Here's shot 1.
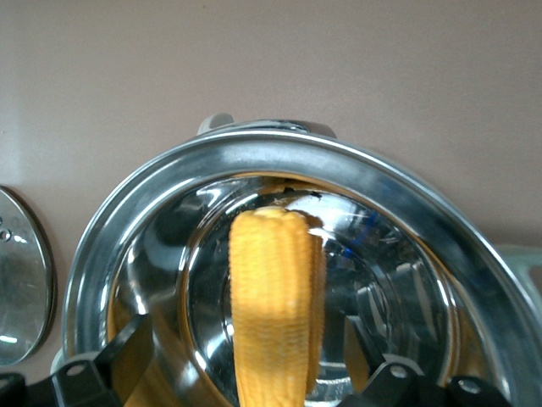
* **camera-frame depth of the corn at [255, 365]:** 7.0 inches
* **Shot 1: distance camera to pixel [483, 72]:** 8.8 inches
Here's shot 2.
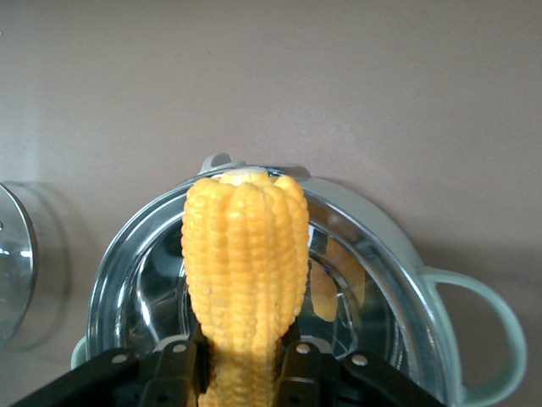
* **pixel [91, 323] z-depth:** 9.3 inches
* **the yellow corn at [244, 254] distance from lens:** 4.4 inches
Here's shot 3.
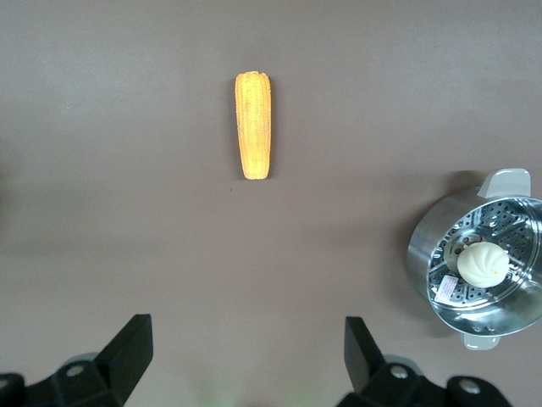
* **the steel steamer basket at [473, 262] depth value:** 21.3 inches
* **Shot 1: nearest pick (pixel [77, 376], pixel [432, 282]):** pixel [77, 376]
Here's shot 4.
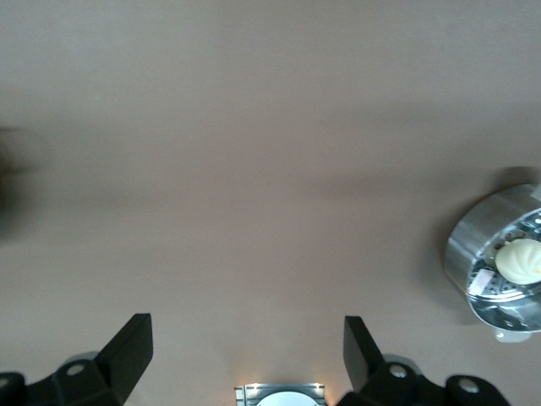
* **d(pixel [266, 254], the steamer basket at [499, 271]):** 16.0 inches
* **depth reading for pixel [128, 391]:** 5.0 inches
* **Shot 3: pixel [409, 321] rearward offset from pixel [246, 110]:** 6.1 inches
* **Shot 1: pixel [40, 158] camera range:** 15.2 inches
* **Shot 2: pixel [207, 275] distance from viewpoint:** 4.6 inches
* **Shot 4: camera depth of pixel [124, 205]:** 20.9 inches
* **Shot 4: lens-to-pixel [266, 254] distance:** 22.4 inches
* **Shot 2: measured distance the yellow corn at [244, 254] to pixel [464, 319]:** 9.8 inches
